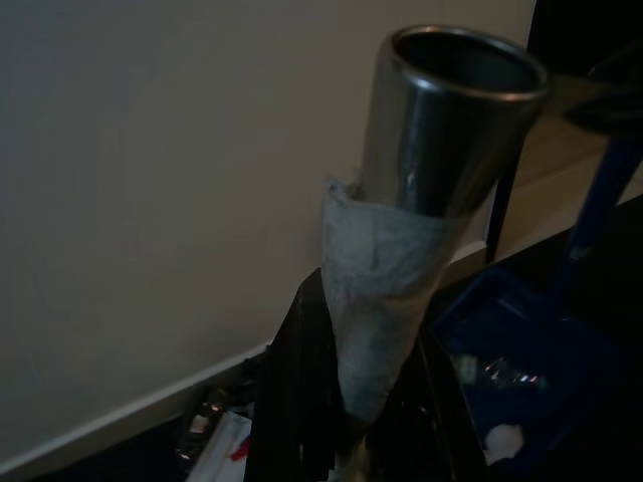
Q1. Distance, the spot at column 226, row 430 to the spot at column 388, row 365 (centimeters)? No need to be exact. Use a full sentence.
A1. As the crow flies, the spot at column 226, row 430 to the spot at column 388, row 365 is 65 cm.

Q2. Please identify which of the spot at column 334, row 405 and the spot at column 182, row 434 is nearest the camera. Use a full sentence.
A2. For the spot at column 334, row 405 versus the spot at column 182, row 434, closer to the camera is the spot at column 334, row 405.

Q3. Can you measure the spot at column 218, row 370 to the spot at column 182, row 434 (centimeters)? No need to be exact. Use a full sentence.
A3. Measured point to point, the spot at column 218, row 370 and the spot at column 182, row 434 are 11 cm apart.

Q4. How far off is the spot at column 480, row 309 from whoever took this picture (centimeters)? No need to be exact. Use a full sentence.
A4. The camera sees the spot at column 480, row 309 at a depth of 77 cm.

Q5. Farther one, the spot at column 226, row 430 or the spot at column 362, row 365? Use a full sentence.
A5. Given the spot at column 226, row 430 and the spot at column 362, row 365, the farther one from the lens is the spot at column 226, row 430.

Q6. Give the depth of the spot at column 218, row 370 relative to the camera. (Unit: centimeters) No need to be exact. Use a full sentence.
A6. The camera depth at the spot at column 218, row 370 is 66 cm.

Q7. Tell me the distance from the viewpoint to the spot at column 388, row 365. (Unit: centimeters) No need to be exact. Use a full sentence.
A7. The spot at column 388, row 365 appears at a camera distance of 6 cm.

